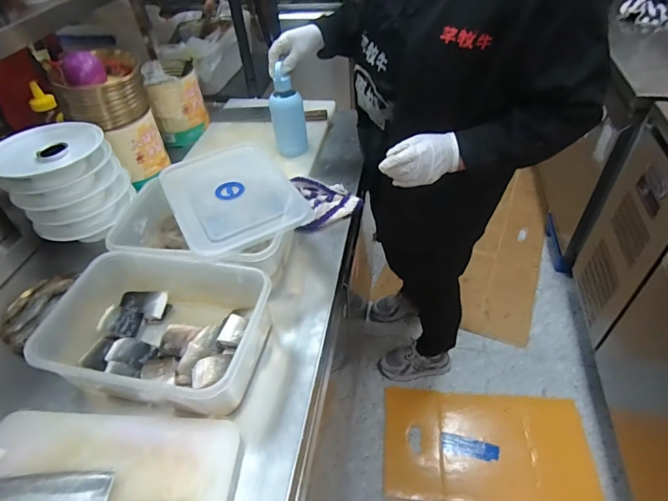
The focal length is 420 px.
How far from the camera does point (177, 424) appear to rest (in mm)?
575

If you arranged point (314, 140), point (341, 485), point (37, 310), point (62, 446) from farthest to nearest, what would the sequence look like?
point (341, 485) > point (314, 140) > point (37, 310) > point (62, 446)

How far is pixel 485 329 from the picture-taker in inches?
62.88

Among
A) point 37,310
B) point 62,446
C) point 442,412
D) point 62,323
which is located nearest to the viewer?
point 62,446

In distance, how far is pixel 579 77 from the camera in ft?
2.06

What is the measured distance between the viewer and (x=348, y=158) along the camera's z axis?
3.343 feet

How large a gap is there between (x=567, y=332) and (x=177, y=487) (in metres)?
1.46

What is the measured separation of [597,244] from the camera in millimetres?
1437

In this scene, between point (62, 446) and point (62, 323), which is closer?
point (62, 446)

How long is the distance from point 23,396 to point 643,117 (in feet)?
5.35

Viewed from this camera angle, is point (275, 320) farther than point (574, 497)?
No

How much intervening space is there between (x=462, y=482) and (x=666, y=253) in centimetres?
82.6

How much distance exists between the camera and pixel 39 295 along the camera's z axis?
28.26 inches

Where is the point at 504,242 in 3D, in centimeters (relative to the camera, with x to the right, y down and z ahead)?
(78.9, -3.6, 195.3)

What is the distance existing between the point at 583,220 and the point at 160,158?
1463mm

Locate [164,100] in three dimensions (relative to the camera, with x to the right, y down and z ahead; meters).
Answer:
(-0.406, -0.360, 1.012)

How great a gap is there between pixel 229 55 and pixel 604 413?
1.59 meters

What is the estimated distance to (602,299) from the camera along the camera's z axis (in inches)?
54.04

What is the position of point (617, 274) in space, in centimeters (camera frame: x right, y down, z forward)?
(87.1, 7.4, 129.4)

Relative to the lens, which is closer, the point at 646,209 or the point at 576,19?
the point at 576,19

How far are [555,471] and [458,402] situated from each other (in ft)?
1.02

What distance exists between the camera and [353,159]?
3.314ft

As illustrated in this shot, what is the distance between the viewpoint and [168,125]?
3.518 feet
